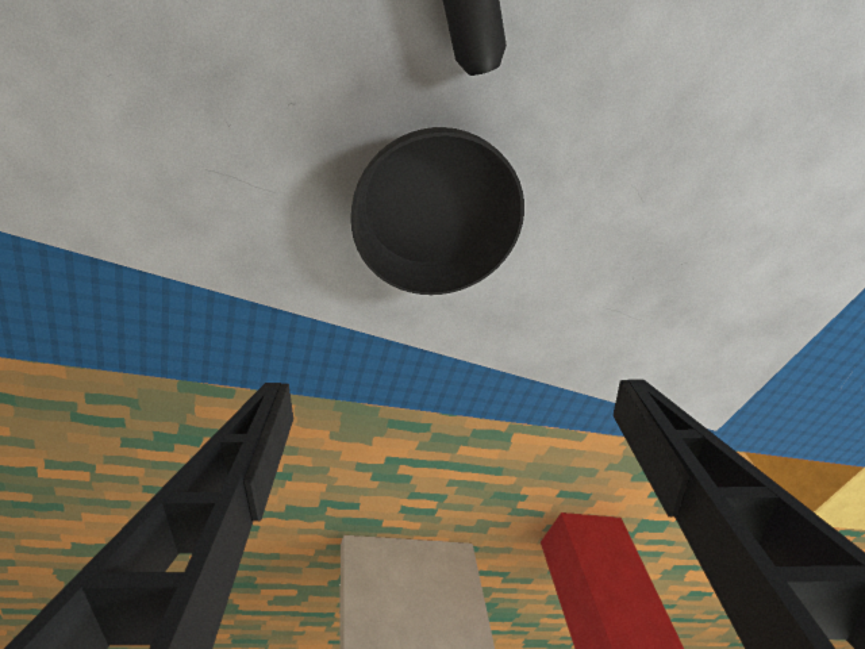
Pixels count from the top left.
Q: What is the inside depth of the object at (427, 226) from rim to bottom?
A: 2.1 cm
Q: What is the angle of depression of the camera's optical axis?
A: 53 degrees
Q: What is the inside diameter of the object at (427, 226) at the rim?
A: 8.1 cm
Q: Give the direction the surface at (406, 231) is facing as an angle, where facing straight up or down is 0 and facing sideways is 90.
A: 0 degrees
